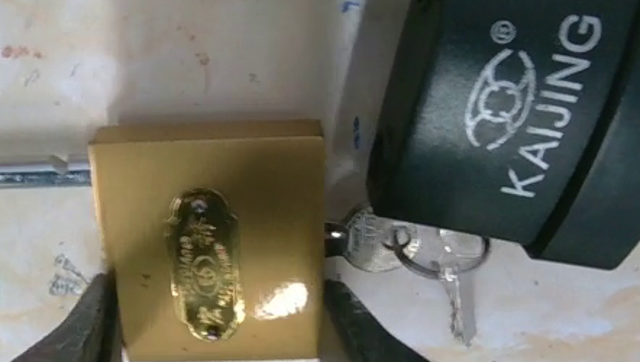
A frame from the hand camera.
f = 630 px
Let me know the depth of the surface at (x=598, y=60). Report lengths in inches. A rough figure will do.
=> Looks like 4 inches.
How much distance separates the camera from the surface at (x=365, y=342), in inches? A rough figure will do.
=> 4 inches, roughly.
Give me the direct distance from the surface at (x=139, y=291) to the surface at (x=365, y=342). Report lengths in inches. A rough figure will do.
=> approx 2 inches
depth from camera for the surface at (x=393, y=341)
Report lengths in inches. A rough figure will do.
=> Its depth is about 4 inches.
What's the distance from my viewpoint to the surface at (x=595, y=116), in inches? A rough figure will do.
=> 4 inches from the camera.
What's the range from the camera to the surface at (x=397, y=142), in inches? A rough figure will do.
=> Estimated at 4 inches.
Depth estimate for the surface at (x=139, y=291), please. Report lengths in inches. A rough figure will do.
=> It's about 5 inches away.
